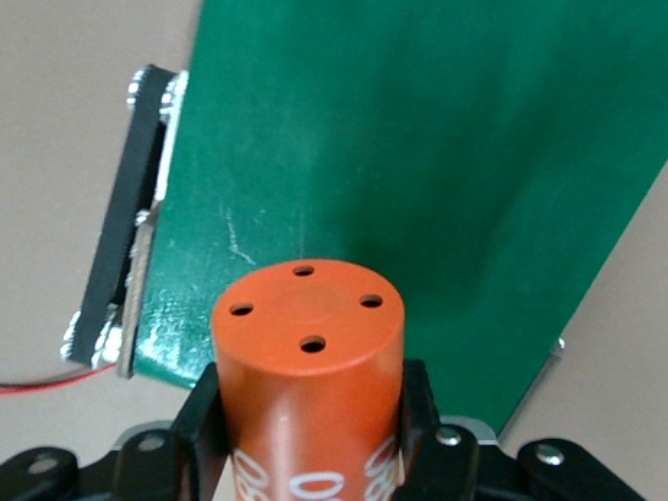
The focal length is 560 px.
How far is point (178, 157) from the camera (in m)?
0.18
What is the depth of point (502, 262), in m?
0.19
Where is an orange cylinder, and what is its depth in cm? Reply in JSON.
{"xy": [305, 361], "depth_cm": 11.3}
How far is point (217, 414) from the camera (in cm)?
13.6
